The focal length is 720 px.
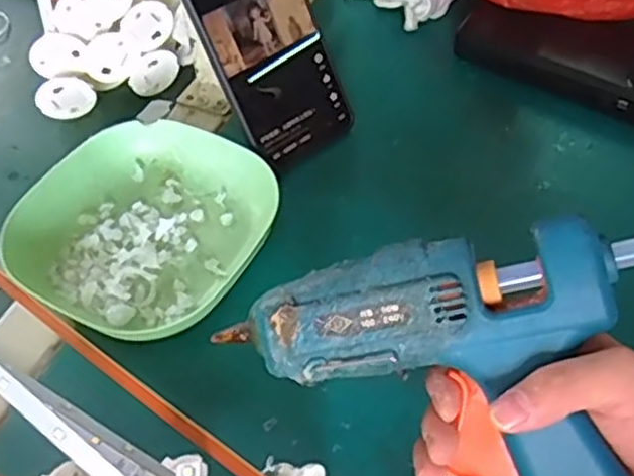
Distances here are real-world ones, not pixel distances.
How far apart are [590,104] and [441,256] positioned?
259 mm

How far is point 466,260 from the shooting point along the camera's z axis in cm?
30.6

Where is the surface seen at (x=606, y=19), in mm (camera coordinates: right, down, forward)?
(211, -159, 505)

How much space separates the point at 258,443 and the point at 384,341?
103 millimetres

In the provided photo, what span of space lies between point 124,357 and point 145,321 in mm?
27

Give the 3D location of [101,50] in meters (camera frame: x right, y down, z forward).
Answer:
(-0.153, -0.134, 0.515)

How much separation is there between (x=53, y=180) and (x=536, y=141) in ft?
1.058

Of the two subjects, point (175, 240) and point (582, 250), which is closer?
point (582, 250)

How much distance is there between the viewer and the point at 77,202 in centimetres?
46.4

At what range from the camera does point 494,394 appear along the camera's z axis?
0.312 m

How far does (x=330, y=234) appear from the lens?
1.484 ft

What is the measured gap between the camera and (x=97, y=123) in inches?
21.63

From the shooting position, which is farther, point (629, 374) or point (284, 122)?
point (284, 122)

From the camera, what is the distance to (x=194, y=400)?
0.388 metres

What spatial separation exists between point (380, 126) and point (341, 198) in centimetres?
7.0

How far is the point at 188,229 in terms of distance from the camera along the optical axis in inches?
17.83

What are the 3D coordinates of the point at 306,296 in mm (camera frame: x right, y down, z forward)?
(-4, 25, 322)

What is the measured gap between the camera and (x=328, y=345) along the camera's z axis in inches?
12.53

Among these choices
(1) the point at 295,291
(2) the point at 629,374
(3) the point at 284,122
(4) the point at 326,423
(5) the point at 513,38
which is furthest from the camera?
(5) the point at 513,38

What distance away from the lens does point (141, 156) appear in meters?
0.486

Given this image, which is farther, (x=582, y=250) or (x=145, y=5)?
(x=145, y=5)

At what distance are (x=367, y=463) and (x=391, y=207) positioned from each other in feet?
0.556

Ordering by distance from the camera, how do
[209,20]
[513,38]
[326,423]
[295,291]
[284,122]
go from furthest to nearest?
[513,38]
[284,122]
[209,20]
[326,423]
[295,291]
